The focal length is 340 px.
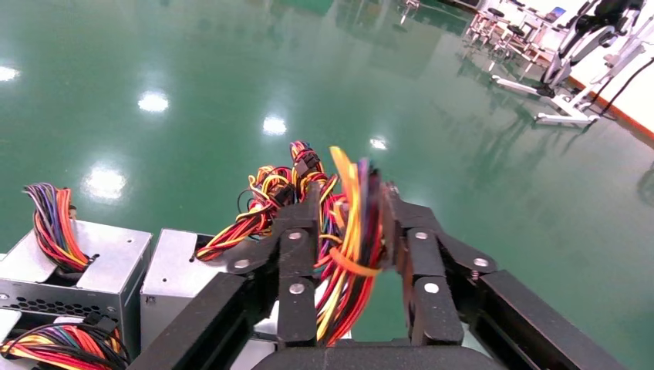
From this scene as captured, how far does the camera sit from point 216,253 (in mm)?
312
